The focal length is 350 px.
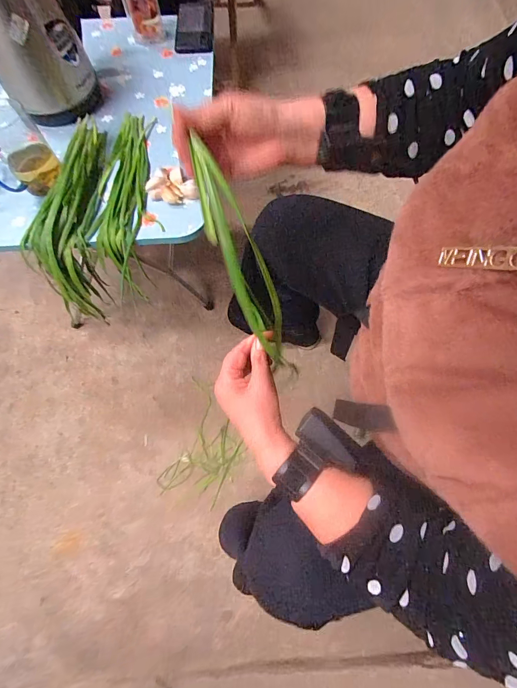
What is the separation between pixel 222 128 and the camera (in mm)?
349

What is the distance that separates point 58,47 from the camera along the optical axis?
55.3 cm

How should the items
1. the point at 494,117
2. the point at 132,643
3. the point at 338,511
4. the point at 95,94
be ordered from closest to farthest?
1. the point at 494,117
2. the point at 338,511
3. the point at 95,94
4. the point at 132,643

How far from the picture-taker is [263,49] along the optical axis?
1.78m

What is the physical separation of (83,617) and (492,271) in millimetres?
973

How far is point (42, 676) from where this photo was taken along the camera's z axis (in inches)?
27.82

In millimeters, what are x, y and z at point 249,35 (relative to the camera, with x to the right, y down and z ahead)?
(-30, -1469, 1721)

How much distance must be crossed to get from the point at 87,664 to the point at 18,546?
11.50 inches

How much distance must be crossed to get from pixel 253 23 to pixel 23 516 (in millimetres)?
2187

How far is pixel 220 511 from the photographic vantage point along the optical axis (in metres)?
0.82

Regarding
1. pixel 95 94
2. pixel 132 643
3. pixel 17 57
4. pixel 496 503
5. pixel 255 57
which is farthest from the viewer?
pixel 255 57

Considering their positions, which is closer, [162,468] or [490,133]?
[490,133]

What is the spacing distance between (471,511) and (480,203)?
189 millimetres

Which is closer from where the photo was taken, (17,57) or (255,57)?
(17,57)

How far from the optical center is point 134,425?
3.000 ft

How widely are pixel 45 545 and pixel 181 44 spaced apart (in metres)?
1.12

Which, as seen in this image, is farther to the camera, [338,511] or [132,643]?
[132,643]

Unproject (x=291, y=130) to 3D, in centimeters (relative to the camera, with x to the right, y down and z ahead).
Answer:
(3.6, -21.6, 36.1)

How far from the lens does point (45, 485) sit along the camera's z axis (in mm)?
863

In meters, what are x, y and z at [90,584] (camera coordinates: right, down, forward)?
(-0.362, 0.529, 0.768)

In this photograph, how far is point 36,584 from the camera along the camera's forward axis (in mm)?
773

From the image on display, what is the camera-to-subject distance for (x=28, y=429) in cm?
90.8

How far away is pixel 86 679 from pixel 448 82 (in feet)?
3.71
